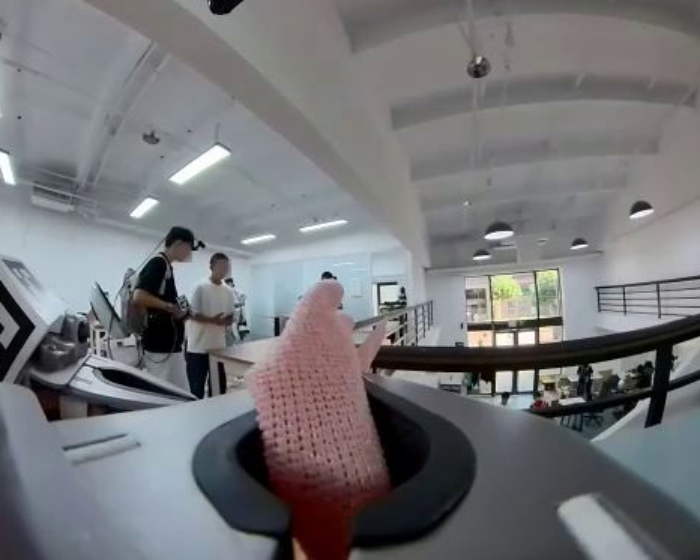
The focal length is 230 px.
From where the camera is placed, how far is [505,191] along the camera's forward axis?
4690 mm

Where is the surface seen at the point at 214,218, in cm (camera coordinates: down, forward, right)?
(-186.4, 622.1, -421.7)

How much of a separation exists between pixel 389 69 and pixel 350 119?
1294mm

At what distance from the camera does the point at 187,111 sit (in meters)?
2.220

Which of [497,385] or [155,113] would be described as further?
[497,385]

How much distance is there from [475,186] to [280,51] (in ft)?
17.051

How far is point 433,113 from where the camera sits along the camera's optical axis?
8.983 feet

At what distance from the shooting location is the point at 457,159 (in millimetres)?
3952

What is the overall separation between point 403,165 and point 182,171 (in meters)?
3.593

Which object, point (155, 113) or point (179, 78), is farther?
point (155, 113)

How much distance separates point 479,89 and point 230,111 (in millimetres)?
3476

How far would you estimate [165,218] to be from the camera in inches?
196.73

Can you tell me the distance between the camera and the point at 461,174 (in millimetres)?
4310

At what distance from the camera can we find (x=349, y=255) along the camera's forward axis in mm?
6208

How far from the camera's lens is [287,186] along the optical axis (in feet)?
15.803

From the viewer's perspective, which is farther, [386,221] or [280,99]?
[386,221]

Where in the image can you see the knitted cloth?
(310, 416)

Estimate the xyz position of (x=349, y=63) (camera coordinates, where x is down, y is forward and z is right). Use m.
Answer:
(-2.086, 1.659, 0.017)
